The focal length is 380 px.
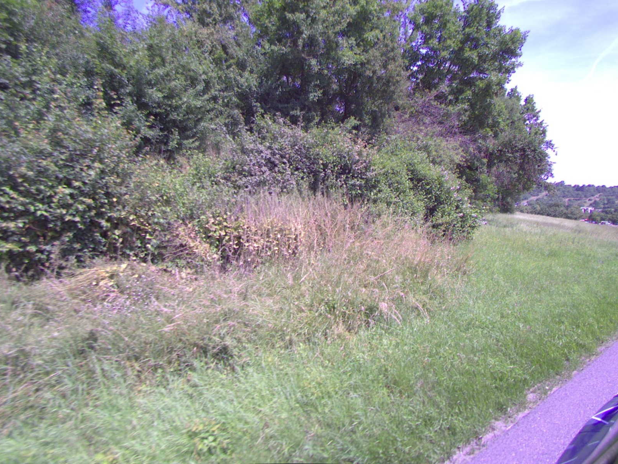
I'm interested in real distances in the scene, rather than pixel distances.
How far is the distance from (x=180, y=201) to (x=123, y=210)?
99 cm

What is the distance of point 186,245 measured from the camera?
5.73 m

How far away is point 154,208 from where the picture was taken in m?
5.72

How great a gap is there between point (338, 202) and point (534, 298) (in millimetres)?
4168

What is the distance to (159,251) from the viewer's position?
5589 mm

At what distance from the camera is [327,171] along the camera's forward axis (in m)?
8.35

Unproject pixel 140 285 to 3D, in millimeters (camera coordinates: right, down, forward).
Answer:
(-2073, 638, 4660)

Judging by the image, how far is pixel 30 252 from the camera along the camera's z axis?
495 centimetres

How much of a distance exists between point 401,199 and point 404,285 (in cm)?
404

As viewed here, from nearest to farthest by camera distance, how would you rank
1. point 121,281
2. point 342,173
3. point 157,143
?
point 121,281
point 342,173
point 157,143

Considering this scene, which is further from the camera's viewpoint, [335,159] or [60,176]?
[335,159]

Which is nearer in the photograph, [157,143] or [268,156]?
[268,156]

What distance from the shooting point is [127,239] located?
5.66m

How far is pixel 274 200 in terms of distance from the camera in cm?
718

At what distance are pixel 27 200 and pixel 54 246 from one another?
617 millimetres

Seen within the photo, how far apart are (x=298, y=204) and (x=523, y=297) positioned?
15.4 ft

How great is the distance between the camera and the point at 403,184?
10288mm

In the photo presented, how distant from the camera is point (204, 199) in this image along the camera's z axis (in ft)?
22.5

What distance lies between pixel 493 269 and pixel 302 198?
5.69m

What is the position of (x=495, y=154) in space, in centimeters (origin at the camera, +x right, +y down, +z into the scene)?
(1412, -567, 2954)

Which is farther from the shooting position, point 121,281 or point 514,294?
point 514,294

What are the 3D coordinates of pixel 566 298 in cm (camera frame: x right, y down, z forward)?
(497, 124, 760)

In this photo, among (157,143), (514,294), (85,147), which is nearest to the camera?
(85,147)
